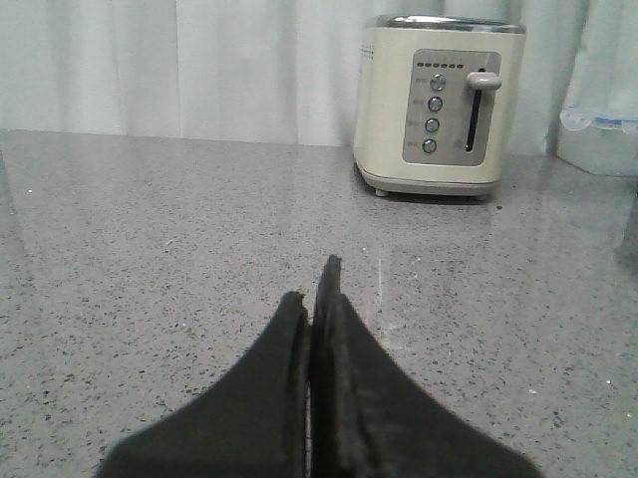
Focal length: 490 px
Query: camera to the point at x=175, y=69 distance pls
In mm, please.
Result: 721
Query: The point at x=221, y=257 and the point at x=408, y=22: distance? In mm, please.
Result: 276
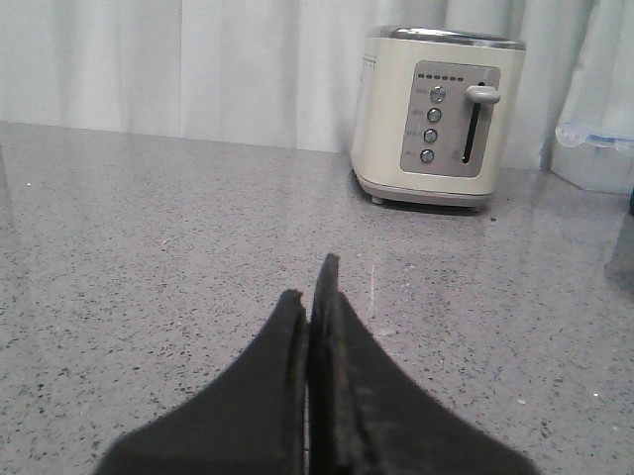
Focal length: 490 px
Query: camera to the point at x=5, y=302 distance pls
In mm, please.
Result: 296
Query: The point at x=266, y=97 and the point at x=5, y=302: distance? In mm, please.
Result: 512
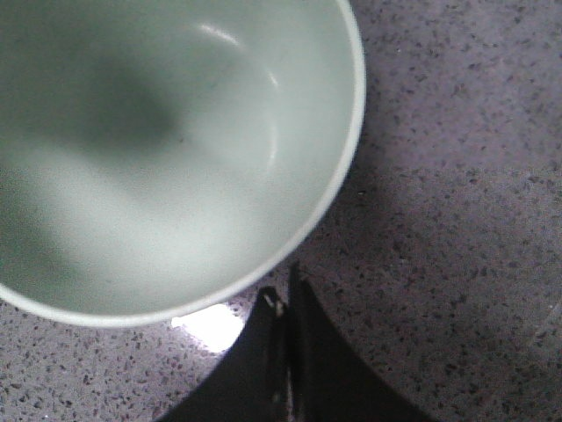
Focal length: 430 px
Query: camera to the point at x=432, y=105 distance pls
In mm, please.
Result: 169
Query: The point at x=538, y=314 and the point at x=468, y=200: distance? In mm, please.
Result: 45
